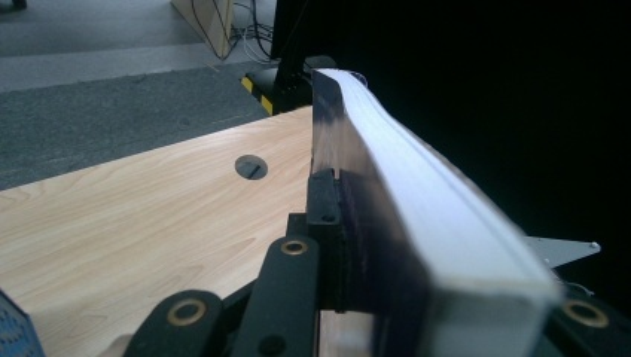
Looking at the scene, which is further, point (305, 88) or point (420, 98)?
point (305, 88)

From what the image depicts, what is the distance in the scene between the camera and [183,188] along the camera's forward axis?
1.399ft

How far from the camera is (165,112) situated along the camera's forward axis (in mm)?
1324

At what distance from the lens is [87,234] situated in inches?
13.84

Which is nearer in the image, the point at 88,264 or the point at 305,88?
the point at 88,264

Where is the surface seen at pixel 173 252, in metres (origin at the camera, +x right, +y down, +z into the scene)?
(-0.164, 0.084, 0.369)

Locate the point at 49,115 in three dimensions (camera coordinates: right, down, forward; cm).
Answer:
(-95.2, -22.6, 114.3)

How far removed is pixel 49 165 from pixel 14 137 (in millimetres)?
166

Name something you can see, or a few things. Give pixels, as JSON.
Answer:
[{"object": "dark magazine", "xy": [417, 185]}]

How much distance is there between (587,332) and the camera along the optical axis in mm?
56

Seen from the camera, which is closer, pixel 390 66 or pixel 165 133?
pixel 165 133

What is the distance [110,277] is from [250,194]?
0.624 feet

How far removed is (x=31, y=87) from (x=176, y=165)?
1.193m

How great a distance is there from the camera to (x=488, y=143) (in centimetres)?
105.8

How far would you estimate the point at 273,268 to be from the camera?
7.0 cm

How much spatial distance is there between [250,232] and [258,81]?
4.389 feet

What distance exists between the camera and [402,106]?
1393 millimetres

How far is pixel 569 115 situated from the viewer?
0.812 meters
